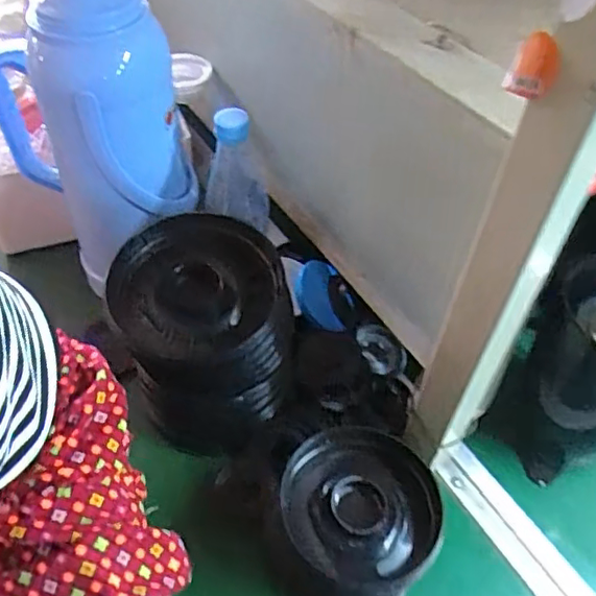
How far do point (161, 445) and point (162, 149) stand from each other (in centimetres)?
28.5

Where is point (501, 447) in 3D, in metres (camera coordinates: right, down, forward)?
(0.200, 0.147, 0.606)

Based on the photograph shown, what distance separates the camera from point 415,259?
558 mm

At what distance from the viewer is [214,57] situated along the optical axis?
0.80 metres

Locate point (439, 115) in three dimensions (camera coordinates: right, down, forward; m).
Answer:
(0.102, -0.131, 0.438)

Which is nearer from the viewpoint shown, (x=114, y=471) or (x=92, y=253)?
(x=114, y=471)

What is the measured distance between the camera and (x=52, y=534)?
0.34m

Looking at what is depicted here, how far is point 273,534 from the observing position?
523 millimetres

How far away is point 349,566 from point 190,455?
0.19 meters

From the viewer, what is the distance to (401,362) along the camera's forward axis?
2.115ft

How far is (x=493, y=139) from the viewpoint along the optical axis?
15.15 inches

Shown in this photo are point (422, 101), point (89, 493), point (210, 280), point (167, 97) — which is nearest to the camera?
point (89, 493)

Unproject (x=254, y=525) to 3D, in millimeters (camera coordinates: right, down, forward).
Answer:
(-38, 198, 528)

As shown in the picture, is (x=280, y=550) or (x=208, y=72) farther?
(x=208, y=72)

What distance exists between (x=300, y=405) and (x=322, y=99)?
310mm

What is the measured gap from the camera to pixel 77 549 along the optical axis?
337 millimetres

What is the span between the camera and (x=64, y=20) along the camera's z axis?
1.538 feet

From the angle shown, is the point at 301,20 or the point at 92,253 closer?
the point at 301,20

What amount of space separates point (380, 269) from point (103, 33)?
33.3cm

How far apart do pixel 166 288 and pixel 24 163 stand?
0.792 ft

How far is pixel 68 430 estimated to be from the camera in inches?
14.60

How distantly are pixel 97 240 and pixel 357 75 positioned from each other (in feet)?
1.05

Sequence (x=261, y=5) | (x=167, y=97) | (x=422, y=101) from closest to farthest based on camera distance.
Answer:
(x=422, y=101)
(x=167, y=97)
(x=261, y=5)
